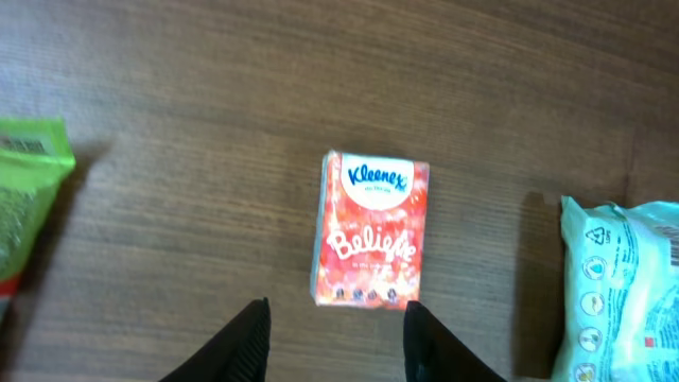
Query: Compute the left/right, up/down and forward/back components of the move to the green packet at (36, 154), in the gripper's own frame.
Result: 13.5 centimeters to the left / 2.2 centimeters up / 7.3 centimeters forward.
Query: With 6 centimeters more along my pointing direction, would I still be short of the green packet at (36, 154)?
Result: Yes.
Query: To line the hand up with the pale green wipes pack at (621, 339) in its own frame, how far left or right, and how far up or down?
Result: 15.5 centimeters to the right / 8.0 centimeters down.
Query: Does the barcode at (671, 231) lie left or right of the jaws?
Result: Right.
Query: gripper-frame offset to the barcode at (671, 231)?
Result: 19.2 centimeters to the right / 3.2 centimeters down / 9.8 centimeters forward.
